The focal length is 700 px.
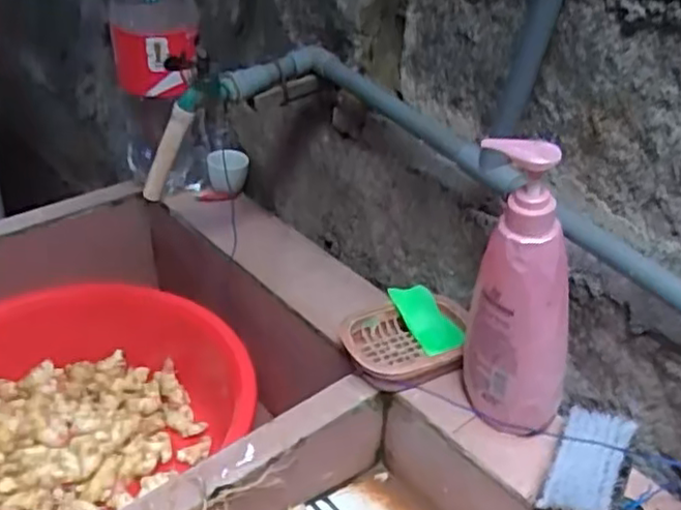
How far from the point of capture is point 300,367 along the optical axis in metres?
0.80

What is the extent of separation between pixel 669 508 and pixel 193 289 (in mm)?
608

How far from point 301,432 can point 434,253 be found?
23.5 cm

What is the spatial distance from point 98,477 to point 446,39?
602 mm

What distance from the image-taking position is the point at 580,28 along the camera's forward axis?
55.0 centimetres

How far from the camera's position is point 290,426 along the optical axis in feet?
2.11

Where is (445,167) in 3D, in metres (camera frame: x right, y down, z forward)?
(0.107, -0.089, 0.712)

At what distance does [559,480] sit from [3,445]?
2.045 feet

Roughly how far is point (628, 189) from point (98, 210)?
27.41 inches

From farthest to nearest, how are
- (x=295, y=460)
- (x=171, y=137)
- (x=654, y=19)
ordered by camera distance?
(x=171, y=137)
(x=295, y=460)
(x=654, y=19)

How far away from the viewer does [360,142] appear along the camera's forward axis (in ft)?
2.65

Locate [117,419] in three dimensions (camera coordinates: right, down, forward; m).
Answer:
(-0.275, 0.203, 0.867)

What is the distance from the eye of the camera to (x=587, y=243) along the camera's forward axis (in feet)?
1.76

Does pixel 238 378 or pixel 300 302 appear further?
pixel 238 378

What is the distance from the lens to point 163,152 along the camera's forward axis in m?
0.70

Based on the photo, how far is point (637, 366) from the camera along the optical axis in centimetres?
58.4

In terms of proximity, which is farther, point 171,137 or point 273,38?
point 273,38

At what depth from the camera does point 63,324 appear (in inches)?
36.55

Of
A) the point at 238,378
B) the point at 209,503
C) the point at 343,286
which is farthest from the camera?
the point at 238,378

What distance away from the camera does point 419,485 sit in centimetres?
69.5

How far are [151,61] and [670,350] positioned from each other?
69.5cm

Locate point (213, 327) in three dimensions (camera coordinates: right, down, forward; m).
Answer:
(-0.166, 0.095, 0.919)

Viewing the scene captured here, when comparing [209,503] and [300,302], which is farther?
[300,302]
